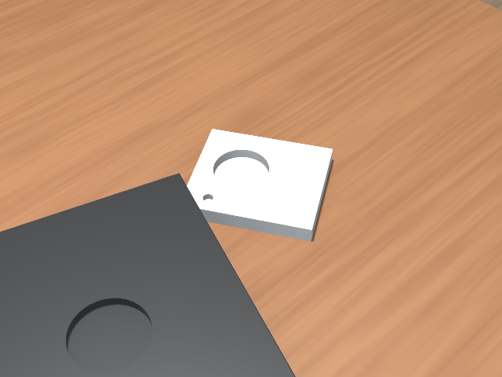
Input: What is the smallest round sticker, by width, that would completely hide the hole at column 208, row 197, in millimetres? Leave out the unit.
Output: 6
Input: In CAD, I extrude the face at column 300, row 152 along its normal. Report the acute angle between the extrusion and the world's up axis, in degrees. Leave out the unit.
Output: 0
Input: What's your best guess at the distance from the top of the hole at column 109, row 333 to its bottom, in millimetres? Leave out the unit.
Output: 5
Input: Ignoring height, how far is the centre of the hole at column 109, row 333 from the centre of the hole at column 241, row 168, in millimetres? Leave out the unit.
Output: 134
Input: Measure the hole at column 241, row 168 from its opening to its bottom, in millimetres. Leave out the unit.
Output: 6
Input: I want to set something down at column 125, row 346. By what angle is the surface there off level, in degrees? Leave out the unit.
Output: 0
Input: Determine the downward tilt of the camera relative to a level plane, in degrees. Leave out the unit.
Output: 46
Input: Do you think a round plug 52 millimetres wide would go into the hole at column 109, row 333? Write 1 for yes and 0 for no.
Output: 0
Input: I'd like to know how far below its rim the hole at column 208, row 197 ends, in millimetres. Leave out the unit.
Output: 4
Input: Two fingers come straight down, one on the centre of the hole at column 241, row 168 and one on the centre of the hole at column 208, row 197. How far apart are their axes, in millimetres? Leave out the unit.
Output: 28
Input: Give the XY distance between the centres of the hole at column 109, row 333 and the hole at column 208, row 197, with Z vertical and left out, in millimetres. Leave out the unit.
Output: 108
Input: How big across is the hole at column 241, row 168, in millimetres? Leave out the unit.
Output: 31
